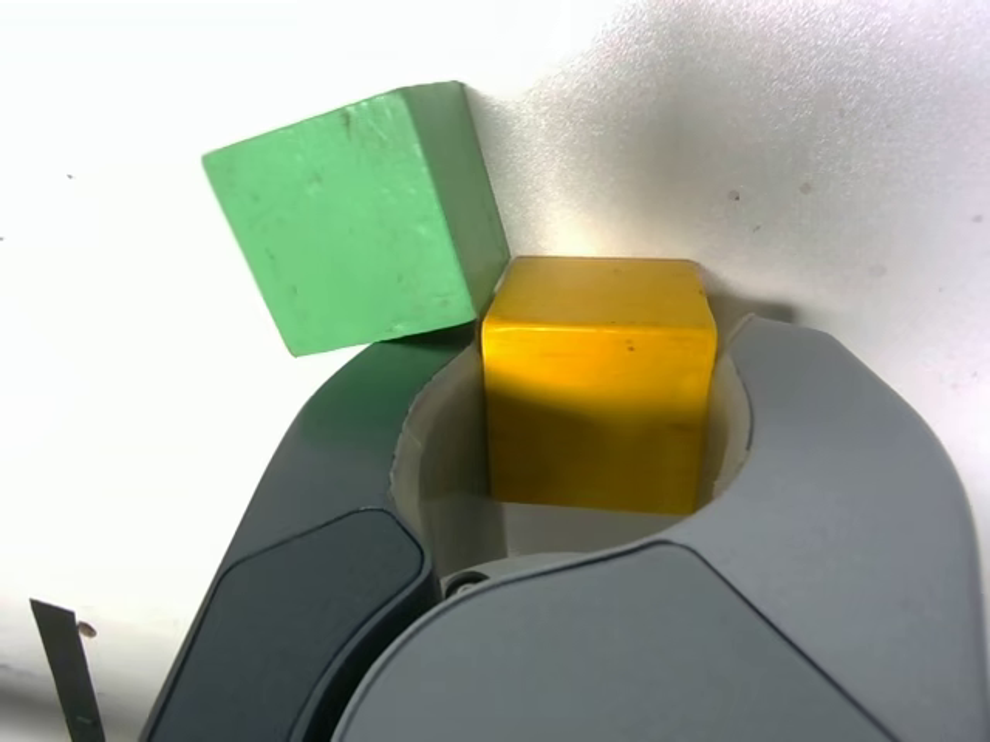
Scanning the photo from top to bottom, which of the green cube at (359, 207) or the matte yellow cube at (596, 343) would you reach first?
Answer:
the green cube
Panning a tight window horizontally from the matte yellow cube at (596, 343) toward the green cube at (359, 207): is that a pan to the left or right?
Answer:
left
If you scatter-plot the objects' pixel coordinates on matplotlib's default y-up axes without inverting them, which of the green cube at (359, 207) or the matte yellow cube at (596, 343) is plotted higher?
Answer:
the matte yellow cube
